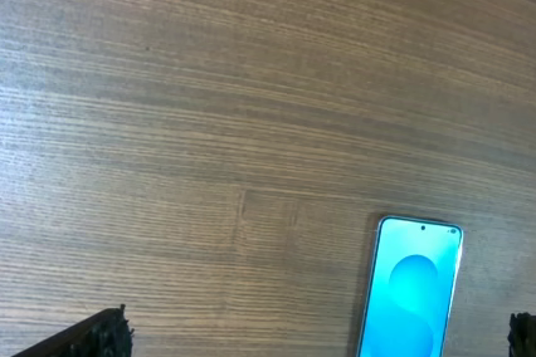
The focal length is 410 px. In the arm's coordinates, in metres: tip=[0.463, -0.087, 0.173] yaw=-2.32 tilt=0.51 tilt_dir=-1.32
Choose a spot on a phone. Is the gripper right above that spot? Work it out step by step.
Phone: pixel (418, 247)
Where the gripper would land: (246, 230)
Error right in the image ≈ 0.125 m
Error up in the image ≈ -0.016 m
Image right, in the arm's axes = (cos(yaw), sin(yaw)) = (cos(-2.32), sin(-2.32)) = (-0.681, -0.732)
Image up, in the arm's axes = (-sin(yaw), cos(yaw)) = (0.732, -0.681)
Move = error right · image right + error up · image up = 0.125 · (-0.681, -0.732) + (-0.016) · (0.732, -0.681) = (-0.097, -0.081) m
Target = tip + move = (0.463, -0.087) + (-0.097, -0.081) = (0.366, -0.168) m
Length of the move = √((-0.097)² + (-0.081)²) = 0.126 m
Lined up (within 0.02 m)? 0.126 ≥ 0.02, so no
